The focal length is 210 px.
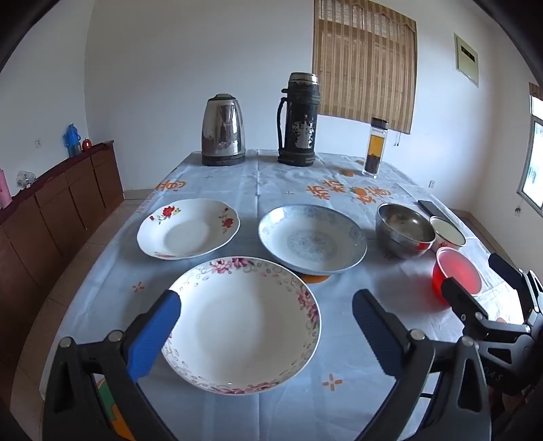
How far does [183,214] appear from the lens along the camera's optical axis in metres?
0.381

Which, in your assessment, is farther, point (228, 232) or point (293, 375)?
point (228, 232)

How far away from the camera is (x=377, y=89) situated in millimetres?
1469

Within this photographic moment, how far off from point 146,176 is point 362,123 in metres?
2.383

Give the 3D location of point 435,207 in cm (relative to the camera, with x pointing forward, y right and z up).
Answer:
(49.9, 55.0, 8.1)

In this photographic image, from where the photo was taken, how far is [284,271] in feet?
0.829

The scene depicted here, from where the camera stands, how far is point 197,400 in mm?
143

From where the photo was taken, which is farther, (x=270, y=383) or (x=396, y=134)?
(x=396, y=134)

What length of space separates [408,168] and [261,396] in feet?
8.469

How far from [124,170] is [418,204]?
8.719ft

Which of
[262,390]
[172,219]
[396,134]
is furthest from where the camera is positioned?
[396,134]

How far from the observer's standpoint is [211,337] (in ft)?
0.660

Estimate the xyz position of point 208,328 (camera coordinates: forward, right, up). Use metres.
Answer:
(0.208, -0.063, -0.108)

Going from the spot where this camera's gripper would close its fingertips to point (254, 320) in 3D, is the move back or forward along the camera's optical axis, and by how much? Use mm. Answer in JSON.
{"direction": "forward", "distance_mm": 93}

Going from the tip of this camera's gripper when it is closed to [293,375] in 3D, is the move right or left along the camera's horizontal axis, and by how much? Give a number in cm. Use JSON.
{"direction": "right", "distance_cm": 2.4}

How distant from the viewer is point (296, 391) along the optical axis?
0.158 m

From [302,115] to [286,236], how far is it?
0.453 meters

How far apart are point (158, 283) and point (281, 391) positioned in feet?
0.695

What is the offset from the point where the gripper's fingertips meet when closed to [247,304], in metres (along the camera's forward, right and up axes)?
(0.110, -0.021, -0.053)

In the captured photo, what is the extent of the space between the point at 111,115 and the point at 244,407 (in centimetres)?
262.8

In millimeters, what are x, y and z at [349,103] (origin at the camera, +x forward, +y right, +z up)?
(1604, 808, 1243)

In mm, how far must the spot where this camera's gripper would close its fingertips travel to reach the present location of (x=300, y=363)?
96

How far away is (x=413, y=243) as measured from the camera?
0.269 m

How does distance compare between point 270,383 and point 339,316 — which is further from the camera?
point 339,316

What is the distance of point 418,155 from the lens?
1.804 meters

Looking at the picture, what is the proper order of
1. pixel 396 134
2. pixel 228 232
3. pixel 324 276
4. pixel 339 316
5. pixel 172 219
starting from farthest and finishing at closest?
pixel 396 134 > pixel 172 219 > pixel 228 232 > pixel 324 276 > pixel 339 316

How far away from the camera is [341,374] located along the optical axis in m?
0.170
